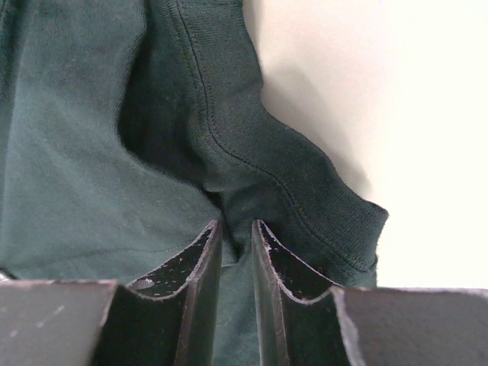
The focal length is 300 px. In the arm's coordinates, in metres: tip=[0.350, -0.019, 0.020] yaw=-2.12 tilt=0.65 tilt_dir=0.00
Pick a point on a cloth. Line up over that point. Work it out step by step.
Cloth: at (139, 135)
Where the gripper would land: (236, 226)
Gap right in the picture ≈ -0.044 m
Gap up in the picture ≈ 0.043 m
Picture right, in the arm's axes = (cos(yaw), sin(yaw)) = (cos(-2.12), sin(-2.12)) = (-0.522, -0.853)
Picture up, in the arm's axes = (-sin(yaw), cos(yaw)) = (0.853, -0.522)
Move = gap right × picture right + gap up × picture up = -0.044 × (-0.522, -0.853) + 0.043 × (0.853, -0.522) = (0.060, 0.015) m
New position = tip + move = (0.350, -0.019) + (0.060, 0.015) = (0.410, -0.004) m
Distance to move = √(0.060² + 0.015²) = 0.062 m
Already lined up (within 0.02 m)? 0.062 ≥ 0.02, so no
